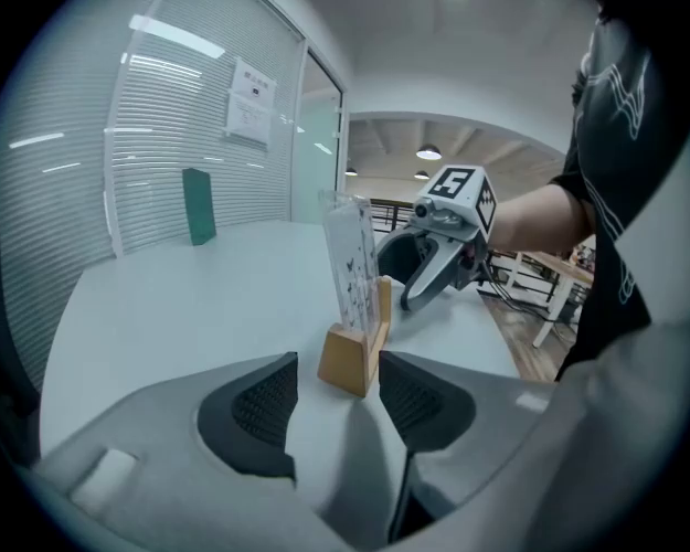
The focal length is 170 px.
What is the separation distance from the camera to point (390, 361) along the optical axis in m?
0.087

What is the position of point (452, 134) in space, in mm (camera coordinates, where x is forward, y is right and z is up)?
(2889, 2623, 3469)

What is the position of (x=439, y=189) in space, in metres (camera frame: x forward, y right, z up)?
(0.189, 0.126, 0.115)

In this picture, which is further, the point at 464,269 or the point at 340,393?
the point at 464,269

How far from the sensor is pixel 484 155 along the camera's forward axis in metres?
3.138

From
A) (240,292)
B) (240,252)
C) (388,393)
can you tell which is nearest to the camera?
(388,393)

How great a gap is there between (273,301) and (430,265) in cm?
20.4

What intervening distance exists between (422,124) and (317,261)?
181.30 inches

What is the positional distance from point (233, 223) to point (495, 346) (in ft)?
3.635

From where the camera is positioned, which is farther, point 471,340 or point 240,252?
point 240,252

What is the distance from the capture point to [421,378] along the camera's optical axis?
64 mm

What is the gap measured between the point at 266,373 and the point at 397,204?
7.566 ft

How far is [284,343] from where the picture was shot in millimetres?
156

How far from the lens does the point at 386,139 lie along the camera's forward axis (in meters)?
3.730

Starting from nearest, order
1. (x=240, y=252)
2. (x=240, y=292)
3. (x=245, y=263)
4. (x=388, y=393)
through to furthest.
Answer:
(x=388, y=393) → (x=240, y=292) → (x=245, y=263) → (x=240, y=252)

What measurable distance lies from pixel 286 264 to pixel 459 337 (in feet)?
1.101

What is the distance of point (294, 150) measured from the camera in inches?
42.83

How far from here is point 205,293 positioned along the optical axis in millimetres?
218

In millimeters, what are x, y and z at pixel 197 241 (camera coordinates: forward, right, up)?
(451, -502, 116)

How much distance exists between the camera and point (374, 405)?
0.106 metres

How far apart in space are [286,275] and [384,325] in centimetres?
20.5

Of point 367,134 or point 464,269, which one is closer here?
point 464,269

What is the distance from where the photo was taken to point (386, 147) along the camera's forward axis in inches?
156.72
